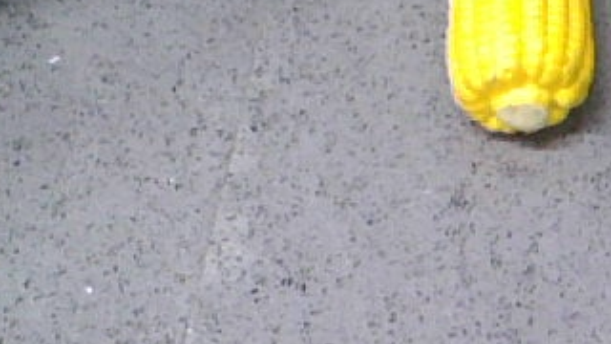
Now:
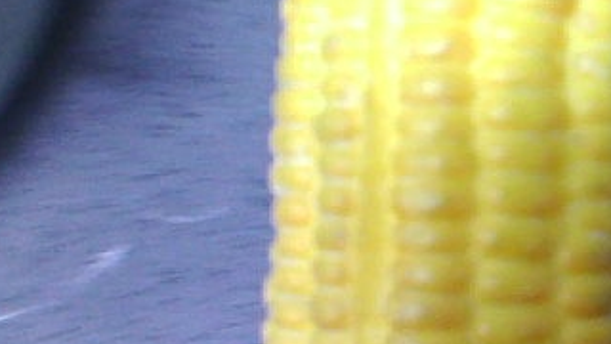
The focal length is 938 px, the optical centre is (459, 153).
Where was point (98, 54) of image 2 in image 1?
out of view
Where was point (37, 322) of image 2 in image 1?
out of view
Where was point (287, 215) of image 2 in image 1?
moved
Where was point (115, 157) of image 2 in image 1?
out of view
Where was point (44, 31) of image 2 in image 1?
out of view
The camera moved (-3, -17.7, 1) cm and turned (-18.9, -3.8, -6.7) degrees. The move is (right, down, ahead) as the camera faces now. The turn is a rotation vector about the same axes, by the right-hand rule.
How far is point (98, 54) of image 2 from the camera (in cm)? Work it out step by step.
Same point in image 1: out of view, so can't triangulate
Depth ~ 34.9 cm
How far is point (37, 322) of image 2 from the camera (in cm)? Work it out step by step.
Same point in image 1: out of view, so can't triangulate
Depth ~ 32.2 cm
